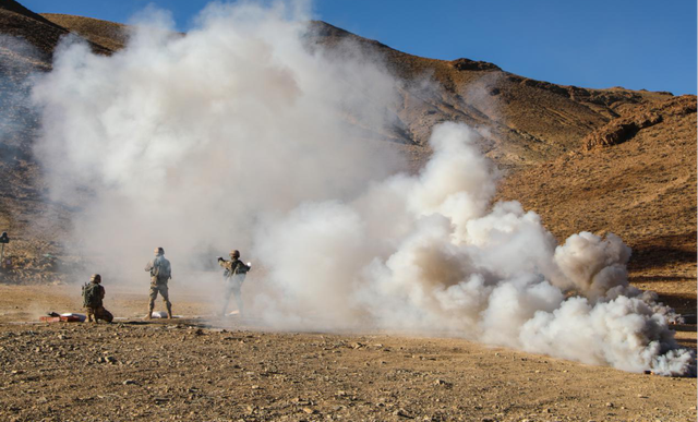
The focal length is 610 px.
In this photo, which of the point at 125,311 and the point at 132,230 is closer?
the point at 125,311

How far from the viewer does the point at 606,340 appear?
13.1m

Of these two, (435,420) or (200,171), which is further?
(200,171)

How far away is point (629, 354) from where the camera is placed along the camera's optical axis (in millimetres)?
12805

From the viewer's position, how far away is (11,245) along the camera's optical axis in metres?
26.0

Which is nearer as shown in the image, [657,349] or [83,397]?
[83,397]

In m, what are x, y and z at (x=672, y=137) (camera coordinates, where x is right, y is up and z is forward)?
(23.90, 5.40, 44.94)

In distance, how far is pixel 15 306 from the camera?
1568cm

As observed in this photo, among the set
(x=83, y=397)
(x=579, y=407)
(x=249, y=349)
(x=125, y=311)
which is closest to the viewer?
(x=83, y=397)

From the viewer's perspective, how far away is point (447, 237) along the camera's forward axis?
19.6 meters

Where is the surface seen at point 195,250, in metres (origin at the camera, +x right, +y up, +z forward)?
(-7.33, -1.88, 29.09)

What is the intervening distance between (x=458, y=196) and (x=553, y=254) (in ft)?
13.1

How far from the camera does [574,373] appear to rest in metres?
12.1

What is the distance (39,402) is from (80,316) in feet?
24.0

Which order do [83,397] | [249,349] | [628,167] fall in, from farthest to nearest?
[628,167] > [249,349] > [83,397]

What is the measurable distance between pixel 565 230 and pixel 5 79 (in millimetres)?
42075

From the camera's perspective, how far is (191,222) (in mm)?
28750

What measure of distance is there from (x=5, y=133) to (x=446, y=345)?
39.5m

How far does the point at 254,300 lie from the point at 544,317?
30.6 feet

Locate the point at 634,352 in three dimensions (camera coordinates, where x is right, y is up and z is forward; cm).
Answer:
(598, -297, 1275)

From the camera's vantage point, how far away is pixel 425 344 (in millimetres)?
14227

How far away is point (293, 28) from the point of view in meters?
39.4

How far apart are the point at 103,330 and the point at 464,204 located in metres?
14.2
